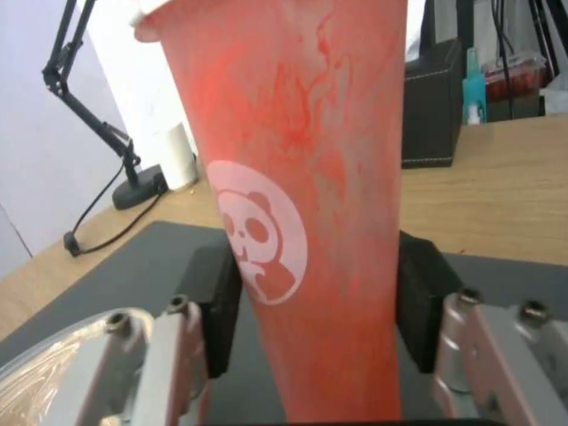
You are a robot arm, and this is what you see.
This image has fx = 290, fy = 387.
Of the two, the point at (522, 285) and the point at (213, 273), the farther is the point at (522, 285).
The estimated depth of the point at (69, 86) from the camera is 93.4 centimeters.
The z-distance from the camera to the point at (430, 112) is 34.8 centimeters.
